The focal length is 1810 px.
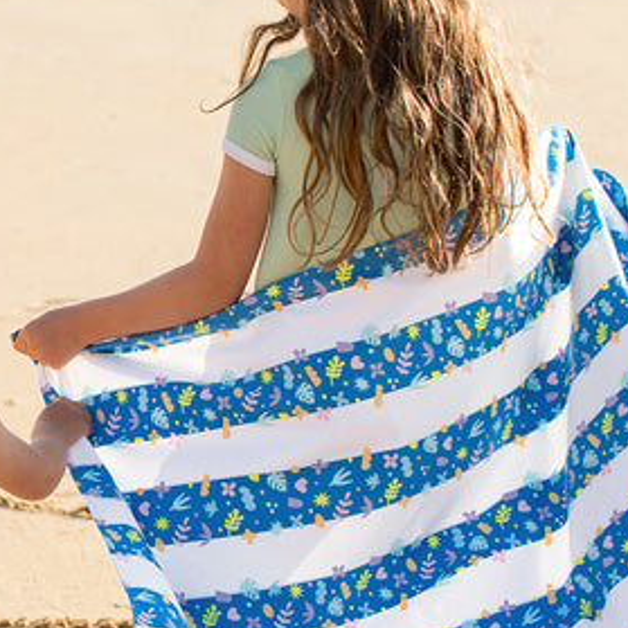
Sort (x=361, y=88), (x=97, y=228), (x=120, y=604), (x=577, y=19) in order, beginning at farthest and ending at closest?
(x=577, y=19), (x=97, y=228), (x=120, y=604), (x=361, y=88)

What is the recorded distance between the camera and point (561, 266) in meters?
3.34

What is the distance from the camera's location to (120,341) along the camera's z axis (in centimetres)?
323

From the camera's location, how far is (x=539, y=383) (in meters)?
3.31

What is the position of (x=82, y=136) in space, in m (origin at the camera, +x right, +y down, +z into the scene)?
(-1.23, -0.94, 9.65)

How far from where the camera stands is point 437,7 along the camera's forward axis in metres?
3.01

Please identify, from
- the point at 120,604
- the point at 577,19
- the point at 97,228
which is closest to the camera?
the point at 120,604

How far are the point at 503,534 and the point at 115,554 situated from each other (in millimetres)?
698

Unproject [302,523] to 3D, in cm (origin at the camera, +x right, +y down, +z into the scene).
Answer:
(-2, 37, 318)

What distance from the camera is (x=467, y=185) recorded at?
304 cm

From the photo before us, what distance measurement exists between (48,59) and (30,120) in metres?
1.76

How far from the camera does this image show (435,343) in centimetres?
317

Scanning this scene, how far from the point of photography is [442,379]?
3179 millimetres

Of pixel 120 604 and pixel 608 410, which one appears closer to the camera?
pixel 608 410

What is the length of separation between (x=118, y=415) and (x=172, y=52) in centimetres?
883

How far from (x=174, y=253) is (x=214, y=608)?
482 cm

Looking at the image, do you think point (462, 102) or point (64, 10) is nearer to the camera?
point (462, 102)

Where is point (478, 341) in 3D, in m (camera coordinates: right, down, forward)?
(0.29, 0.05, 3.20)

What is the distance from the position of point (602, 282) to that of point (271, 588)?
80 centimetres

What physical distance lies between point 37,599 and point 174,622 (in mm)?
1804

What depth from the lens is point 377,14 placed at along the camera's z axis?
2.97m

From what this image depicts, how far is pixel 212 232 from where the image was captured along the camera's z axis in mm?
3093

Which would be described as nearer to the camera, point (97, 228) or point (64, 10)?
point (97, 228)
